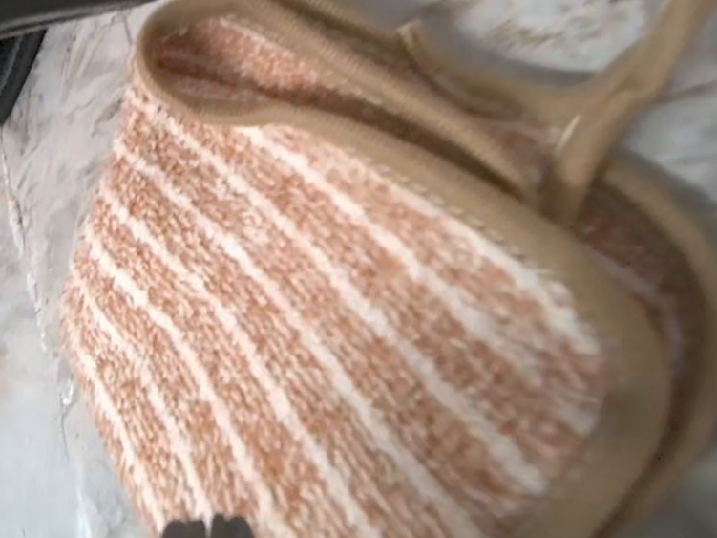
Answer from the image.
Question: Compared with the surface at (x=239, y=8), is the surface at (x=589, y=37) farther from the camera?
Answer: No

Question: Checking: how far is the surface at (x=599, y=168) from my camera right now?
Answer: 5.1 inches

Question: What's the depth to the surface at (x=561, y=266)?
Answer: 5.0 inches

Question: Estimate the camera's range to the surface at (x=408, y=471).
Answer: 5.6 inches

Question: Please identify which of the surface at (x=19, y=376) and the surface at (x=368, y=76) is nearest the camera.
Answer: The surface at (x=368, y=76)

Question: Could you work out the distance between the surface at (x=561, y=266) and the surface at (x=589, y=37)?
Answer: 1.7 inches

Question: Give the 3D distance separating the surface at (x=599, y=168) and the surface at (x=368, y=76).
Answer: 2.0 inches

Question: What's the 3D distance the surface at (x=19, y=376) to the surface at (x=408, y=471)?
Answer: 6.9 inches

